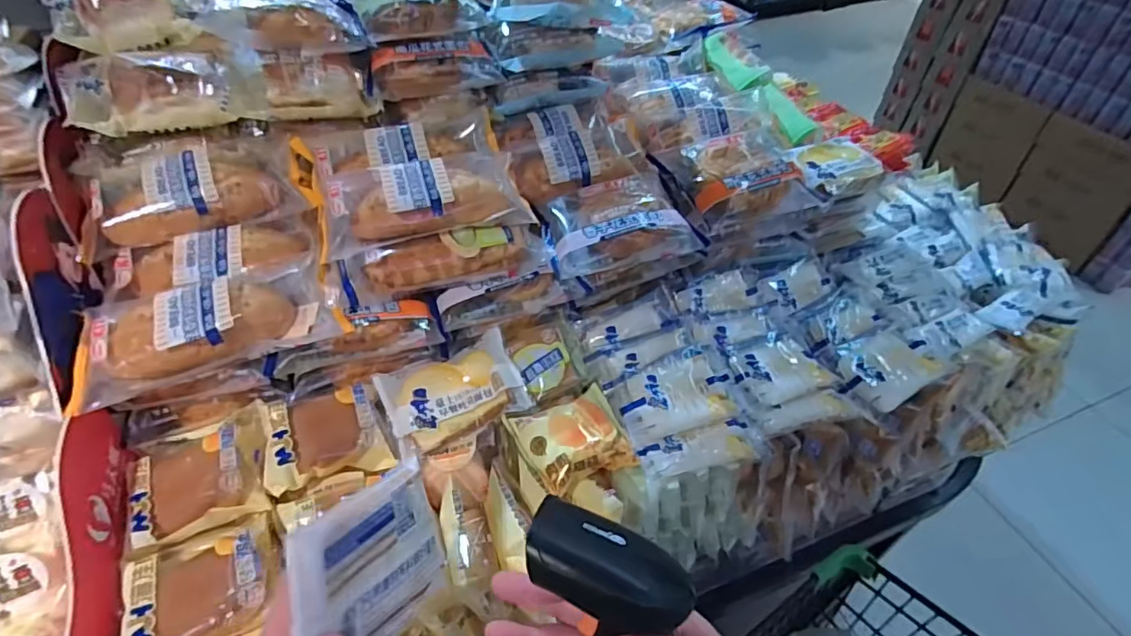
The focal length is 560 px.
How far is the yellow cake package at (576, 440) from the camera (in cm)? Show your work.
Endpoints: (524, 461), (617, 418)
Actual size ~ 10.0 cm
Apparent size = sqrt((617 - 524)**2 + (461 - 418)**2) = 102 px
Depth = focal length * actual size / apparent size = 560 * 10.0 / 102 = 54.9 cm
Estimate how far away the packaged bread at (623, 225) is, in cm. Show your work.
Endpoints: (555, 265), (693, 229)
Actual size ~ 16.0 cm
Apparent size = sqrt((693 - 555)**2 + (265 - 229)**2) = 143 px
Depth = focal length * actual size / apparent size = 560 * 16.0 / 143 = 62.7 cm
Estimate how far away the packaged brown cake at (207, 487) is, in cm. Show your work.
Endpoints: (262, 403), (129, 555)
Actual size ~ 18.3 cm
Apparent size = sqrt((262 - 129)**2 + (555 - 403)**2) = 202 px
Depth = focal length * actual size / apparent size = 560 * 18.3 / 202 = 50.7 cm
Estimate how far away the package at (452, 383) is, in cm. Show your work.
Endpoints: (389, 420), (516, 367)
Actual size ~ 14.1 cm
Apparent size = sqrt((516 - 389)**2 + (420 - 367)**2) = 138 px
Depth = focal length * actual size / apparent size = 560 * 14.1 / 138 = 57.2 cm
